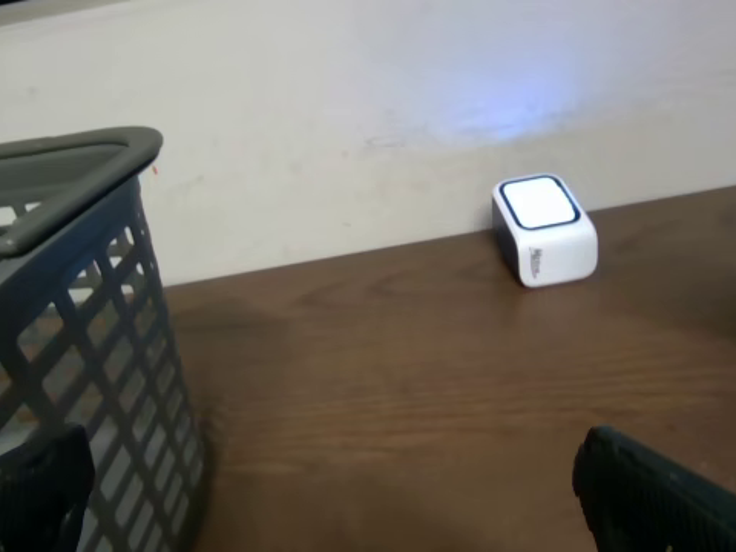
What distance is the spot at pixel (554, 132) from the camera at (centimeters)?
Looks like 65.4cm.
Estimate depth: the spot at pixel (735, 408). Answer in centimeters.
Around 40.7cm.
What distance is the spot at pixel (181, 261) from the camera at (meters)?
Estimated at 0.681m.
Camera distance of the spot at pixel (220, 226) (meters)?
The depth is 0.662m.
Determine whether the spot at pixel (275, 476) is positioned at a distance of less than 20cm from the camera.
No
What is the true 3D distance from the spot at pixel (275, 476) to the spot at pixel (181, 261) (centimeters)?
They're about 38.5cm apart.
